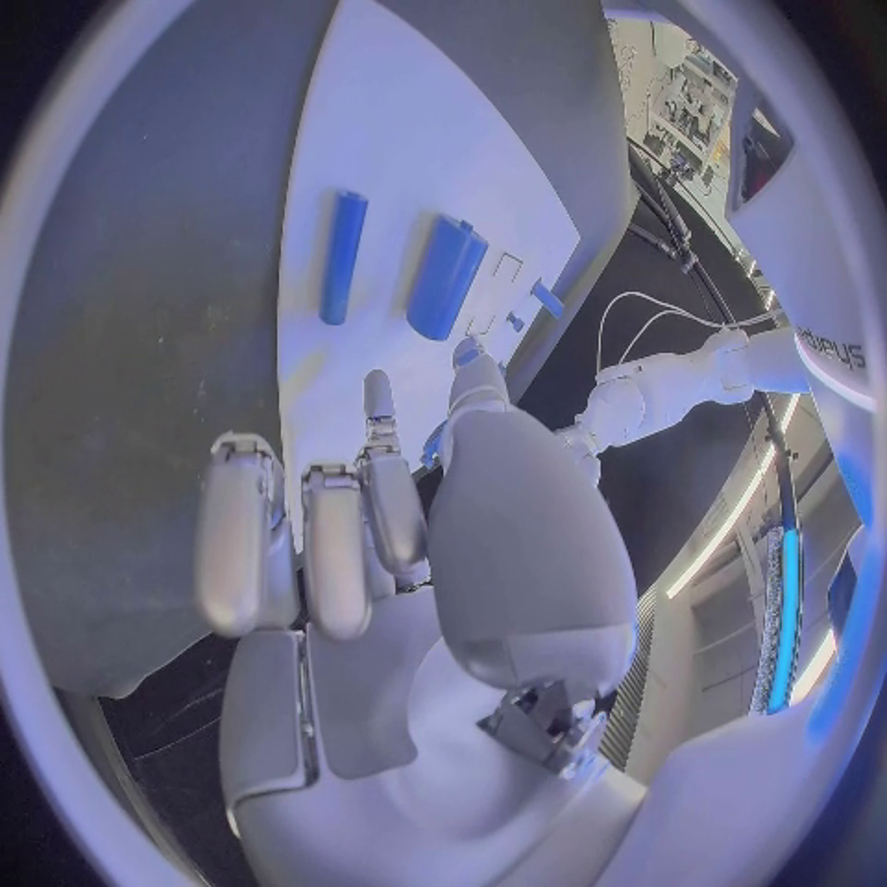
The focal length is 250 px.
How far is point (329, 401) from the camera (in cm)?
17.5
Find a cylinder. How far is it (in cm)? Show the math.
Position in the image: (444, 278)
Opposite edges: (418, 271), (468, 288)
Size in the image = √((468 − 418)² + (288 − 271)²) = 53 px
True size ≈ 3.2 cm
Distance from the camera = focal length × true size ÷ size in the image = 250 × 3.2 ÷ 53 = 15.1 cm
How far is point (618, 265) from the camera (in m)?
0.544
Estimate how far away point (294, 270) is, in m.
0.095
